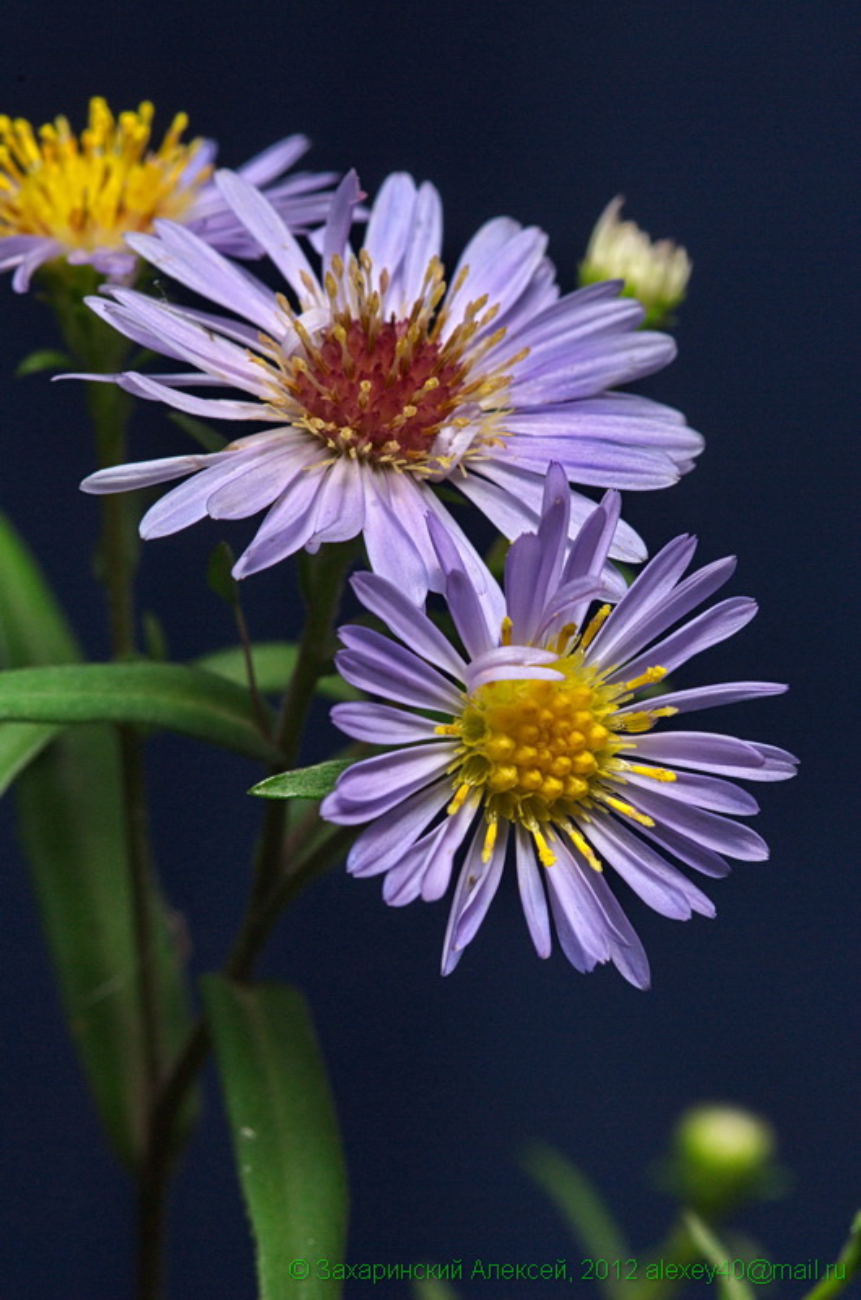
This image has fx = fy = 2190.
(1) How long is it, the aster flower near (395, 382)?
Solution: It's about 3.1 cm long.
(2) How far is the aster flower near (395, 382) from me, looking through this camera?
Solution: I'd say 11.8 cm.
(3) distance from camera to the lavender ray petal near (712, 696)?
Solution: 11.1 cm or so.
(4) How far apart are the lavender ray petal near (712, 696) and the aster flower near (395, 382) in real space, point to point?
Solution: Best guess: 2.4 cm.
